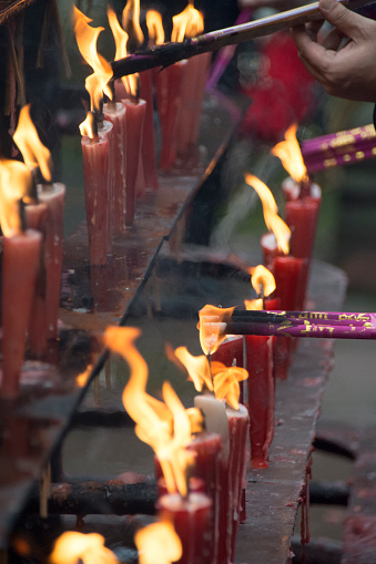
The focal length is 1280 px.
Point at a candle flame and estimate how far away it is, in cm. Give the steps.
Pixel: (155, 411)
Opposite edges: (115, 327), (186, 491)
Size in the image = √((186 − 115)² + (491 − 327)²) = 179 px
Actual size ≈ 14.6 cm
Depth = focal length × actual size ÷ size in the image = 1280 × 14.6 ÷ 179 = 104.4 cm
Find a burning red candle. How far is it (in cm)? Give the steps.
Pixel: (236, 469)
Opposite edges: (233, 561), (240, 406)
Size in the image = √((240 − 233)² + (561 − 406)²) = 155 px
Actual size ≈ 13.4 cm
Depth = focal length × actual size ÷ size in the image = 1280 × 13.4 ÷ 155 = 110.7 cm
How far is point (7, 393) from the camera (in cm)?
98.8
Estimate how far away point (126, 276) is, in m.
1.22
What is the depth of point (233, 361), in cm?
118.8
